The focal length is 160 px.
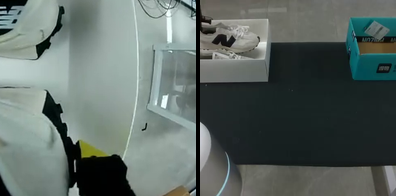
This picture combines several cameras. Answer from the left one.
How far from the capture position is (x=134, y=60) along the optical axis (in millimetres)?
101

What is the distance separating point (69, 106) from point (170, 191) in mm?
2998

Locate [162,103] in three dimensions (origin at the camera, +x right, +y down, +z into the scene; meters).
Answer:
(0.601, 0.055, 1.361)

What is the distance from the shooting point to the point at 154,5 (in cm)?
116.0

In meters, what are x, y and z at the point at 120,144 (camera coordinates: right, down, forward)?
(0.019, 0.037, 0.121)

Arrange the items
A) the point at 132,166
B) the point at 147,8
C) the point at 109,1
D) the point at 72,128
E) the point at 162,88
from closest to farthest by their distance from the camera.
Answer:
the point at 109,1
the point at 72,128
the point at 147,8
the point at 162,88
the point at 132,166

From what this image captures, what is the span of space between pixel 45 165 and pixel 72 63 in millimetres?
161

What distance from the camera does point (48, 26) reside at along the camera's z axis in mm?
120

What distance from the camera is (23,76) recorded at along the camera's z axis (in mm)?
199

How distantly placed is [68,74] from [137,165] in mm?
1589

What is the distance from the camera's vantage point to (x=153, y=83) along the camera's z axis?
4.244ft

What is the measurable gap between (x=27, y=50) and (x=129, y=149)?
4.576 ft

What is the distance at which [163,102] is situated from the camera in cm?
136.5

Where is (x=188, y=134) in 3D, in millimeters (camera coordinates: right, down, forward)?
(1293, 510, 1870)

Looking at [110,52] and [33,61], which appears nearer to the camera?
[110,52]

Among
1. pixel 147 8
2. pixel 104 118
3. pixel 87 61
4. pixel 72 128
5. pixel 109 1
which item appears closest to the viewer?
pixel 109 1

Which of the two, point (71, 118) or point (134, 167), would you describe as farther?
point (134, 167)

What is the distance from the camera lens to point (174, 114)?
1119mm

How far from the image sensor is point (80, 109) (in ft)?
0.652

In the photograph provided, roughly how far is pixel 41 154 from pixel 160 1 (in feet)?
5.117

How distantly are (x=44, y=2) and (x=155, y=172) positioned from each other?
6.871ft

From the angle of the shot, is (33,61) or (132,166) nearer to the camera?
(33,61)

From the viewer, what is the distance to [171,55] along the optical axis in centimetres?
128.0
